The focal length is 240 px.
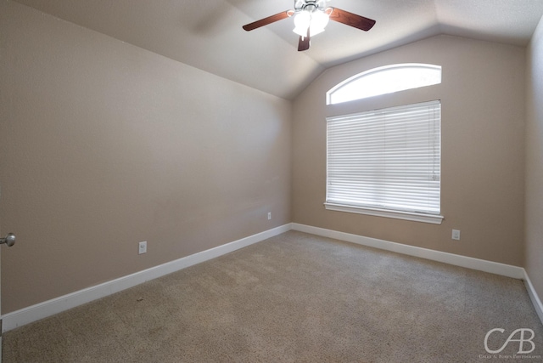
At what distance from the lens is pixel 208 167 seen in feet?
10.3

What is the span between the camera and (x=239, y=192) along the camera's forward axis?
3.56 m

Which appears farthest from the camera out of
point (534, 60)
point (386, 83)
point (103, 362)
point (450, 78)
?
point (386, 83)

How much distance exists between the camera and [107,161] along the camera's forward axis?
2.28m

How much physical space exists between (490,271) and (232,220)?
3.18m

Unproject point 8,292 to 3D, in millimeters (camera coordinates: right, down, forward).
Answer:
(-1990, 839, 1812)

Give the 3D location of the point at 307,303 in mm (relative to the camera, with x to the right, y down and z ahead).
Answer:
(323, 1093, 2146)

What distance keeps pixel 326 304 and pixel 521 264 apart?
225cm

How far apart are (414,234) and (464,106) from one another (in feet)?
5.51

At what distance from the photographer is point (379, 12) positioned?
8.18 ft

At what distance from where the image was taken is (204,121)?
10.0ft

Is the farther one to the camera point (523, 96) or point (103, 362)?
point (523, 96)

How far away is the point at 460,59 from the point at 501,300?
2.62 metres

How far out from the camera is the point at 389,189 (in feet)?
11.4

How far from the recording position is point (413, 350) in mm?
1591

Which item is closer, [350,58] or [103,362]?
[103,362]

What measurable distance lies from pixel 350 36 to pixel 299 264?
2.90 metres

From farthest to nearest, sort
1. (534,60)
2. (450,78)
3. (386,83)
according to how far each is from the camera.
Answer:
(386,83)
(450,78)
(534,60)

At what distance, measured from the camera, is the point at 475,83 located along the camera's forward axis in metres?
2.76

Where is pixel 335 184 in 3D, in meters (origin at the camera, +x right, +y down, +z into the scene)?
(1.08, 0.06, 4.05)

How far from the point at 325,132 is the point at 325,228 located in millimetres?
1633

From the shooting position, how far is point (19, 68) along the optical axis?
1.83 m

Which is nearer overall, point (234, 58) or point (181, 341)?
point (181, 341)
